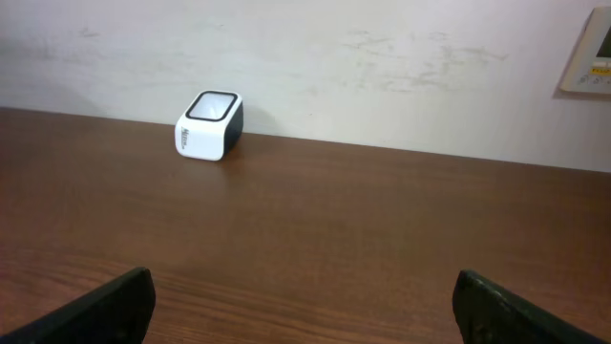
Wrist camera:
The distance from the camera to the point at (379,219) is 41.7 centimetres.
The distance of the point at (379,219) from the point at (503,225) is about 17.1 centimetres.
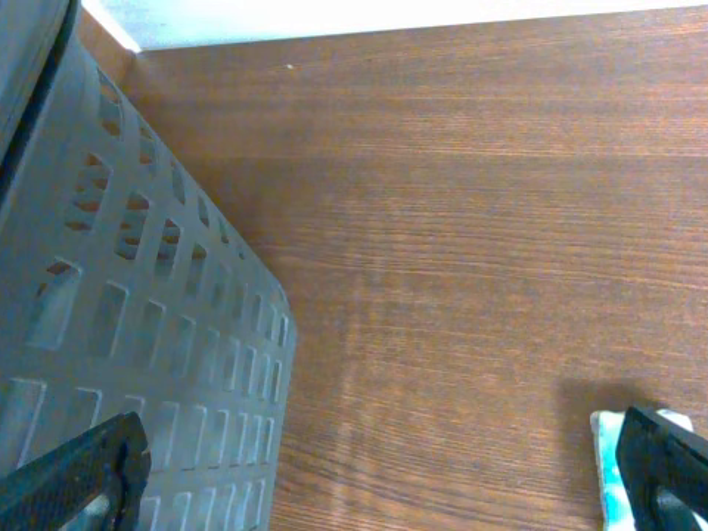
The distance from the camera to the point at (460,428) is 32.2 centimetres.
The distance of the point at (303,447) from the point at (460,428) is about 11.5 centimetres.
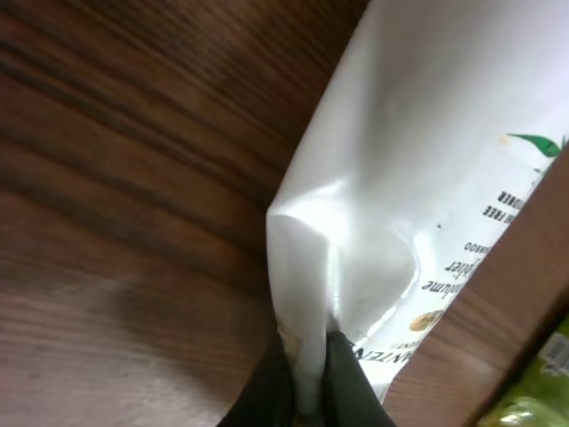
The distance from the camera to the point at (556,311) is 23.8 centimetres.
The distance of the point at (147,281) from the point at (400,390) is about 13.4 centimetres.
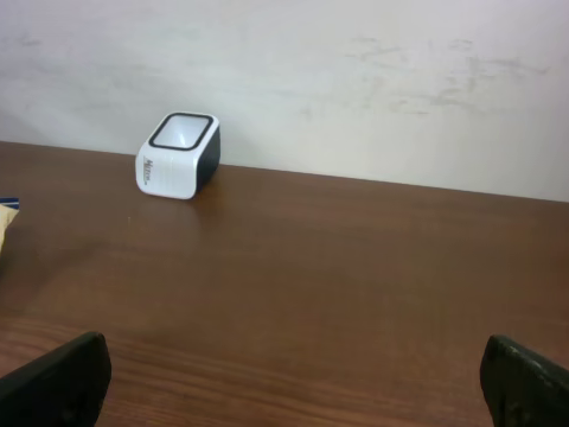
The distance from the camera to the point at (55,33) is 61.0 centimetres.
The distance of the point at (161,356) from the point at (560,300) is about 38.6 centimetres.
